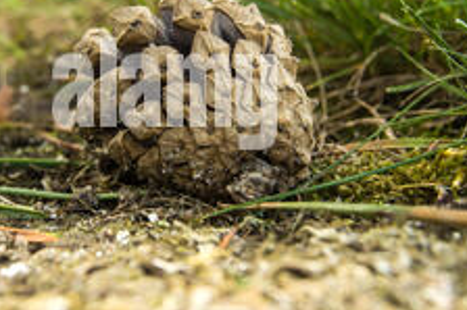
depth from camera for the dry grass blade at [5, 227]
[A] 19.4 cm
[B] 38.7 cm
[A] 19.4 cm

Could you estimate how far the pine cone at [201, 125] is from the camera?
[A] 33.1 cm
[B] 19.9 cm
[B] 19.9 cm

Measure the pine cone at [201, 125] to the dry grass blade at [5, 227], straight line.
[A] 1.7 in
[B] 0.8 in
[A] 1.7 in

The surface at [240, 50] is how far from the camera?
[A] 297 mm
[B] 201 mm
[B] 201 mm

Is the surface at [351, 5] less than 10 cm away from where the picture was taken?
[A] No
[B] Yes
[A] No

